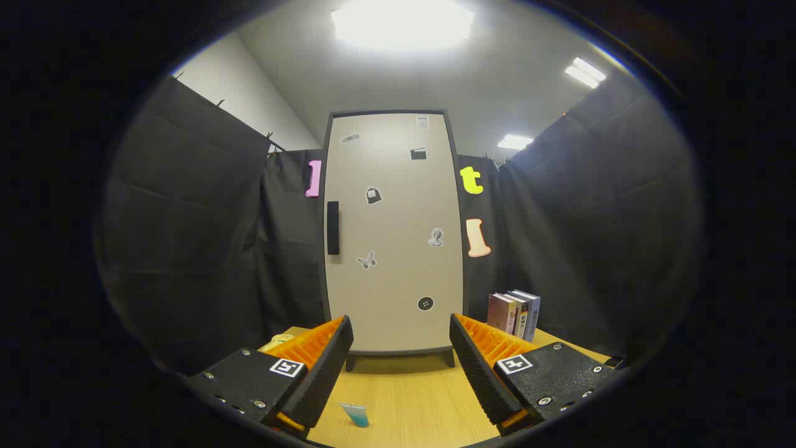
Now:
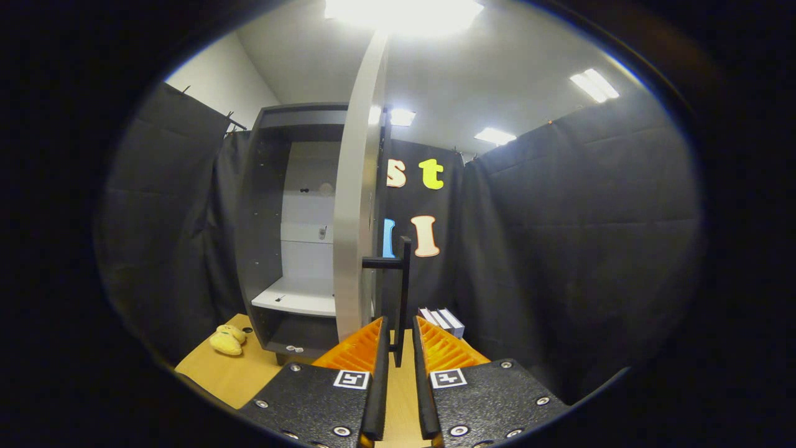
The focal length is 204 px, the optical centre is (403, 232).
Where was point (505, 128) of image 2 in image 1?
[522, 132]
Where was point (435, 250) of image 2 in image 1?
[487, 249]
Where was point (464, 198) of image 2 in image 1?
[504, 198]
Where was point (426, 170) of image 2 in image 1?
[466, 177]
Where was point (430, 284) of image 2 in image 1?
[486, 282]
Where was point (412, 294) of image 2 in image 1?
[470, 294]
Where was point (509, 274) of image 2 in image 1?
[559, 258]
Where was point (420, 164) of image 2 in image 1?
[459, 172]
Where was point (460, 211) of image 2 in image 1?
[503, 210]
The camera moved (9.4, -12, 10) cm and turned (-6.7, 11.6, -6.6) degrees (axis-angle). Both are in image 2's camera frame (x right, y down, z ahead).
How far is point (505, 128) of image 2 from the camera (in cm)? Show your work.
In image 1: (522, 132)
Lens distortion: too large to triangulate
Depth by eye ≈ 215.2 cm
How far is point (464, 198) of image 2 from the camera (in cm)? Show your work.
In image 1: (504, 198)
Lens distortion: too large to triangulate
Depth by eye ≈ 161.0 cm
